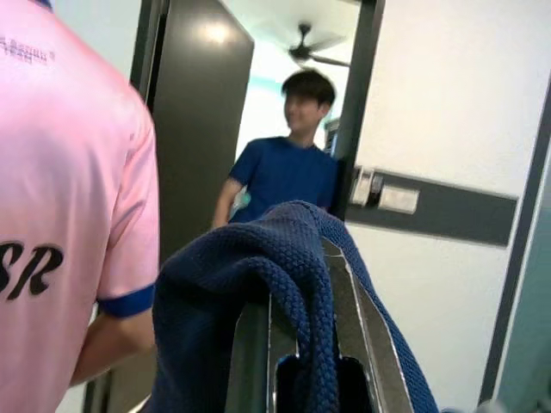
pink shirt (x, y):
(60, 215)
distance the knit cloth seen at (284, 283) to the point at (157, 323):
5.1 centimeters
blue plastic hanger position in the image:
not found
